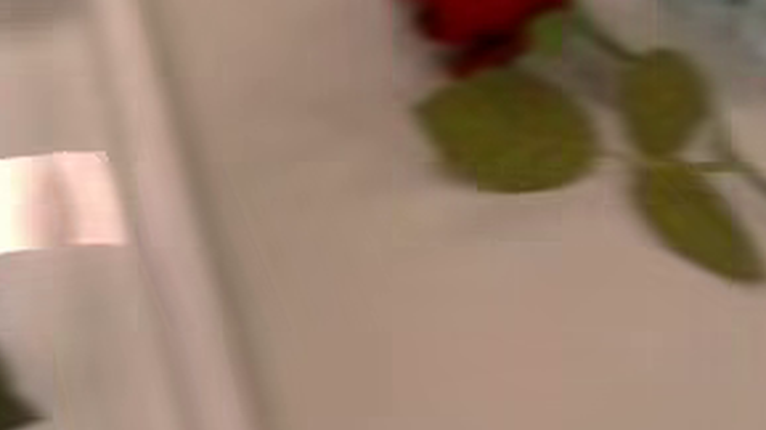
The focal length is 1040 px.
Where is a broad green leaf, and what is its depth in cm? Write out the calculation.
Pixel: (496, 128)
Edges: (450, 163), (573, 101)
Span in pixels = sqrt((573 - 450)^2 + (163 - 101)^2) = 138 px
Real span ≈ 5.2 cm
Distance from the camera = focal length * real span / span in pixels = 1040 * 5.2 / 138 = 39.2 cm
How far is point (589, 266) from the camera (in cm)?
36.8
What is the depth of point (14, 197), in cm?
33.4
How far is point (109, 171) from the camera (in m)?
0.342
